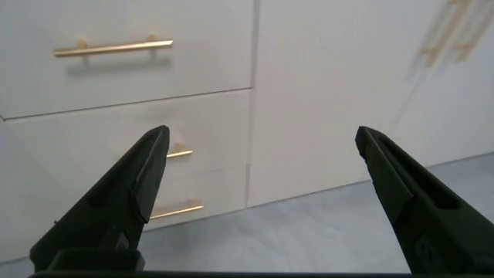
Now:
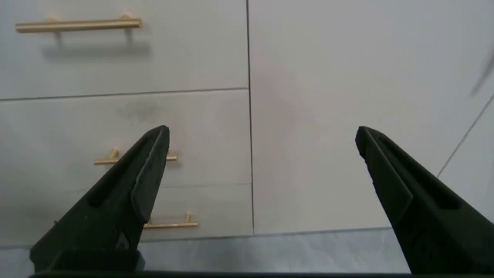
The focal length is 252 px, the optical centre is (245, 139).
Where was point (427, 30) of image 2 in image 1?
[378, 56]
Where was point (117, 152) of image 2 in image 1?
hidden
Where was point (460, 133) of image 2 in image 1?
[397, 118]
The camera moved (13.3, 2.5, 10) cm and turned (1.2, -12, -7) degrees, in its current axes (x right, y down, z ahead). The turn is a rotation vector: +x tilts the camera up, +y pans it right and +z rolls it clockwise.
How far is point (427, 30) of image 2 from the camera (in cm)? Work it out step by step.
In image 1: (378, 56)
Lens distortion: small
Corrected for the turn = (378, 56) rotated by (-1.2, 12, 7) degrees = (465, 72)
Shift in y = 72 − 30 = 42 px
Pixels from centre = 72 − 139 = -67 px
Depth = (focal length × move down − pixels from centre × move ahead) / shift = (252 × 2.5 − (-67) × 10) / 42 = (630 − (-670)) / 42 = 1300 / 42 = 31.0 cm
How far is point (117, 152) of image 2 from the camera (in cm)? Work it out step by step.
In image 1: hidden, so can't triangulate
Depth by eye ≈ 43.8 cm
